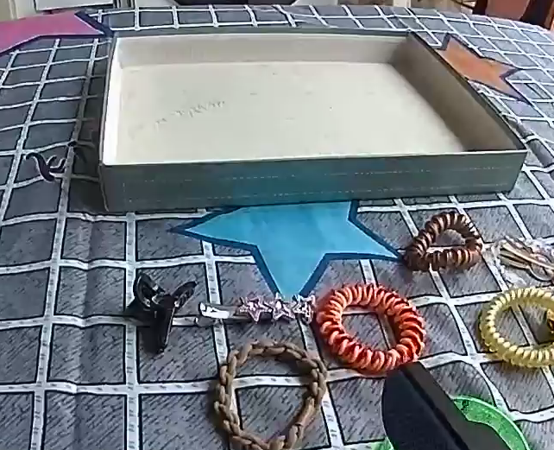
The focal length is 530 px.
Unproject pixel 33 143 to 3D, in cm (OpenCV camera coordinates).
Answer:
(-17.9, -6.1, 36.1)

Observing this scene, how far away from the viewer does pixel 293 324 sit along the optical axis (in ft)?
0.868

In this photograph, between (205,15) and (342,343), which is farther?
(205,15)

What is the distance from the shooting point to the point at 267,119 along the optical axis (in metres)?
0.402

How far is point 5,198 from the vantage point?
0.315 metres

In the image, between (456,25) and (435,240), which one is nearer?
(435,240)

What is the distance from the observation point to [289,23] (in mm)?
565

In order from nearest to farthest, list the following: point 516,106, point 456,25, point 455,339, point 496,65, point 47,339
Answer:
point 47,339 → point 455,339 → point 516,106 → point 496,65 → point 456,25

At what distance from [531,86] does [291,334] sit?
1.420 feet

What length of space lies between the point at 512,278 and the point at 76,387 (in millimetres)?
245

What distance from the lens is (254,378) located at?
238mm

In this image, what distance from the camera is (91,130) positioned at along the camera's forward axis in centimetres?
37.4

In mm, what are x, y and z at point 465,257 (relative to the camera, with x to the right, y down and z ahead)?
(107, 18, 287)

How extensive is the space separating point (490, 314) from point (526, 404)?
5.4cm

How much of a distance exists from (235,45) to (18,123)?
0.207 m

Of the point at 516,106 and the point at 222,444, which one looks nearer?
the point at 222,444

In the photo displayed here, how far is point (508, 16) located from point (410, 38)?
660mm

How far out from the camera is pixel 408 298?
28.4 cm

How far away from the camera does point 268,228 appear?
0.315 m

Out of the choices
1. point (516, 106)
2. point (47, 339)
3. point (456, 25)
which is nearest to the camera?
point (47, 339)

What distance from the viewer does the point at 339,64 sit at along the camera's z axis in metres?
0.497

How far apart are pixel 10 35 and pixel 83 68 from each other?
14.6cm

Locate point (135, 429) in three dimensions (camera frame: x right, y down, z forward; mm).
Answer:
(-57, 88, 209)
